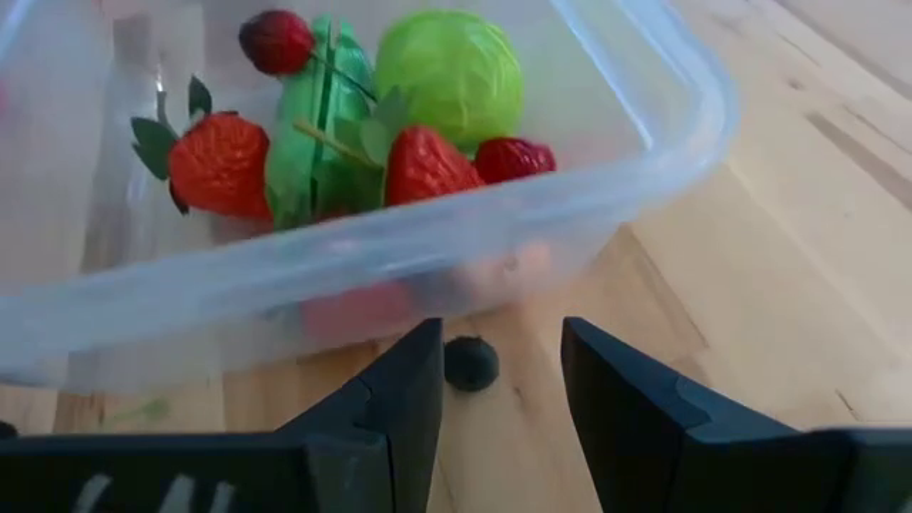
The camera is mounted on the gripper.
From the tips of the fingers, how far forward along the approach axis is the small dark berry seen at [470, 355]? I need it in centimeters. 0.6 cm.
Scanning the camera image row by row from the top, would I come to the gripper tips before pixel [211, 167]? No.
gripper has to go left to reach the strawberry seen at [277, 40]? Yes.
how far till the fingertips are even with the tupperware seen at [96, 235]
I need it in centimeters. 5.3 cm.
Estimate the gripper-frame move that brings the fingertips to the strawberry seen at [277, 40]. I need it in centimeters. 7.0 cm left, 6.9 cm up, 6.3 cm forward.
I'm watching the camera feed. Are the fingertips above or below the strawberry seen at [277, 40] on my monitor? Below.
